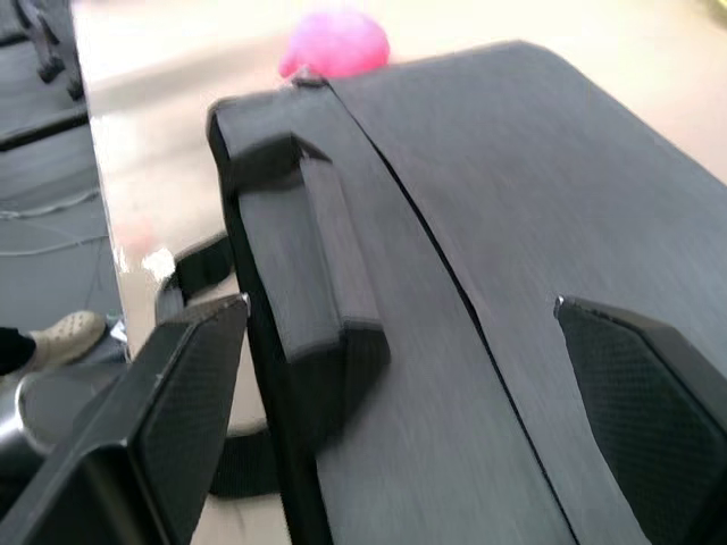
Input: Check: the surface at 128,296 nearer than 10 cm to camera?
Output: No.
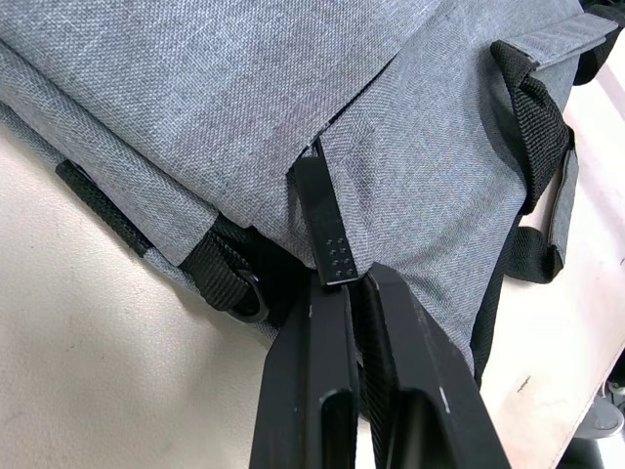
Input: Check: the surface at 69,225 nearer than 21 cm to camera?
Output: Yes.
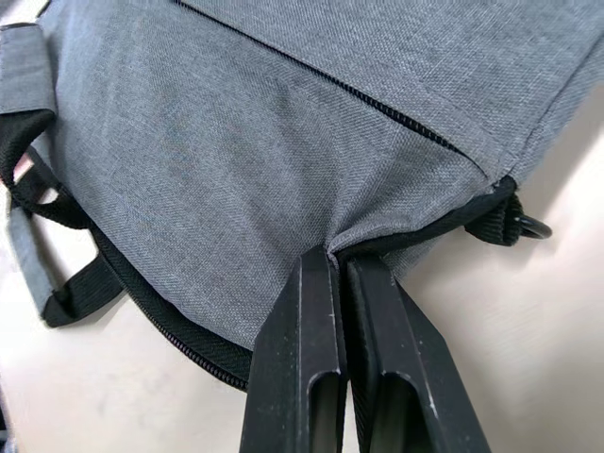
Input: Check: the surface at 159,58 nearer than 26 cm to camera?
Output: Yes.
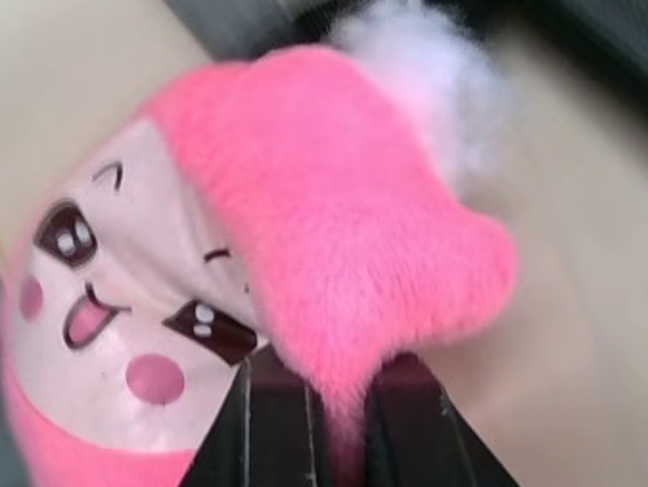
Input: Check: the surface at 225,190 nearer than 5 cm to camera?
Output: No.
